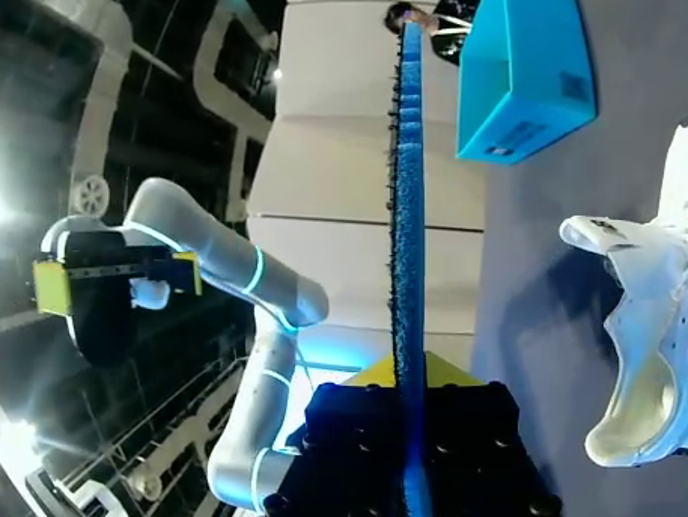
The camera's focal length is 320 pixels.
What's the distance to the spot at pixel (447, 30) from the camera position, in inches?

About 51.5 inches from the camera.

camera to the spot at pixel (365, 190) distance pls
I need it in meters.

Around 1.711 meters.

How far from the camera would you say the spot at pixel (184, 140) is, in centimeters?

389.0 centimeters or so.

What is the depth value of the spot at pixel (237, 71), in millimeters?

It's 4370 millimeters away.

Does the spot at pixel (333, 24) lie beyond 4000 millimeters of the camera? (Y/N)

N

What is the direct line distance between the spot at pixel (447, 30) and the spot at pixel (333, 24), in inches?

Straight line: 29.2 inches.

